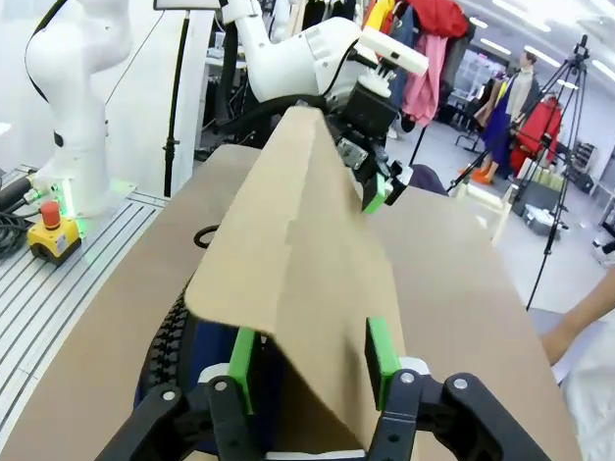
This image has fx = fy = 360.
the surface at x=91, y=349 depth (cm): 28.7
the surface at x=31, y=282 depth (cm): 47.3
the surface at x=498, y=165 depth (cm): 347.7
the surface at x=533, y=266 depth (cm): 239.8
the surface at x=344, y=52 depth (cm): 38.3
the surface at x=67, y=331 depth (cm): 42.7
